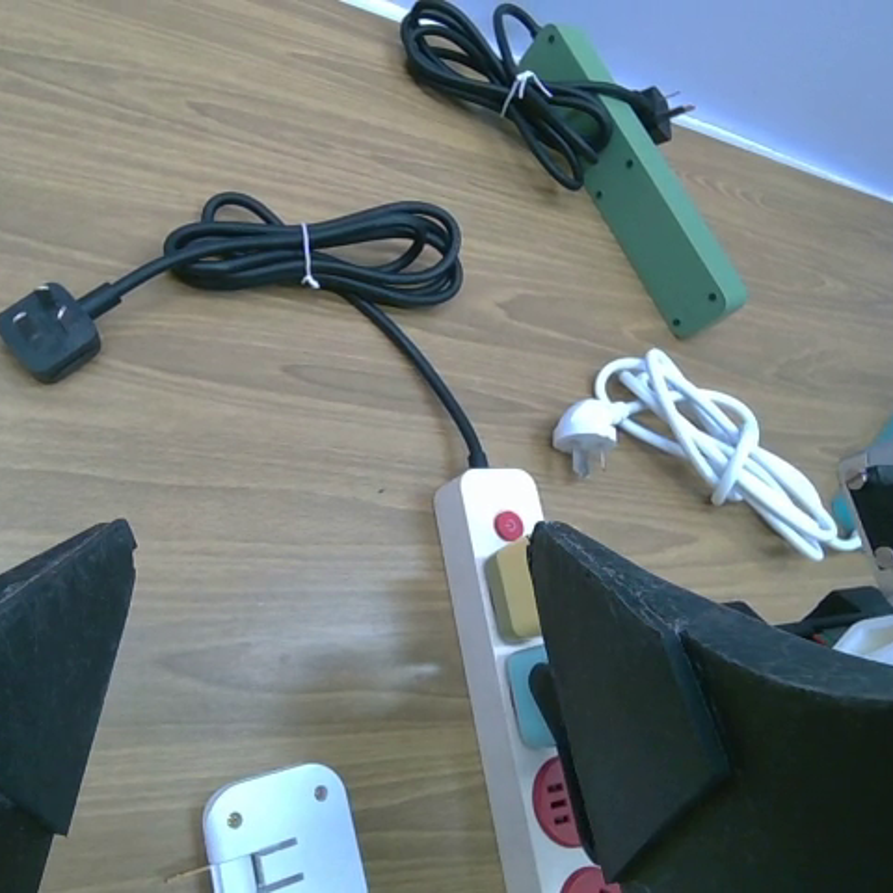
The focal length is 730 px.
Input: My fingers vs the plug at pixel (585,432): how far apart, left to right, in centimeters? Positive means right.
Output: 13
